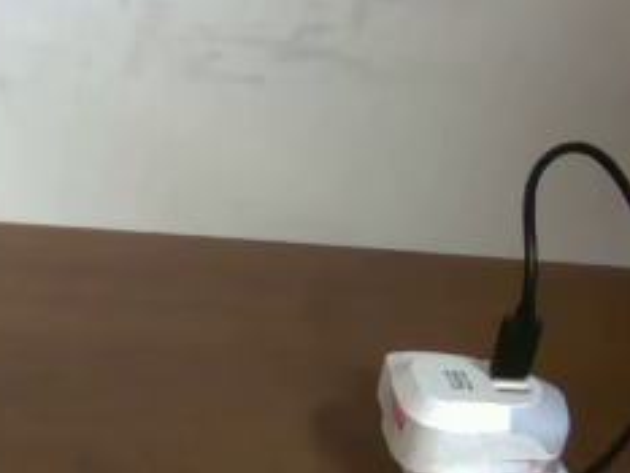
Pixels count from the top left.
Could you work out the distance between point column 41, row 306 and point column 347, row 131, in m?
approx 0.241 m

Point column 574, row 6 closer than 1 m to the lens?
yes

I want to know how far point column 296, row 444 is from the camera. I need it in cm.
Looks like 41.7 cm.

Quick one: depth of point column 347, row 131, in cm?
Roughly 61.7 cm from the viewpoint.

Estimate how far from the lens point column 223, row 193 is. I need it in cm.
About 61.9 cm from the camera.

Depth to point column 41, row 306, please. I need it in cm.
Depth: 49.8 cm.

